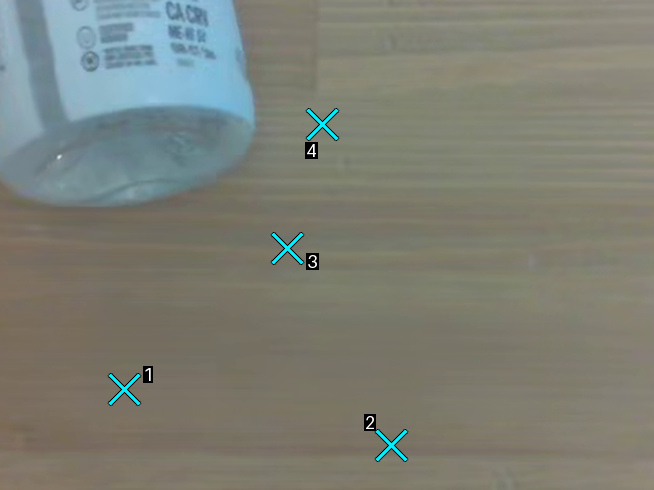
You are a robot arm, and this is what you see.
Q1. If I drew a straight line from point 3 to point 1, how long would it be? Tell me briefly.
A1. The distance separating point 3 and point 1 is roughly 5.4 cm.

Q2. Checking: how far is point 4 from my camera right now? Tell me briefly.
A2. Point 4 appears at a camera distance of 25.8 cm.

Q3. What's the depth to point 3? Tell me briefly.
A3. From the lens, point 3 is about 25.4 cm away.

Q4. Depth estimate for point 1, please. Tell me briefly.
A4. Looking through the camera, point 1 is about 24.9 cm away.

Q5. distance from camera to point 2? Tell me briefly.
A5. Point 2 appears at a camera distance of 24.7 cm.

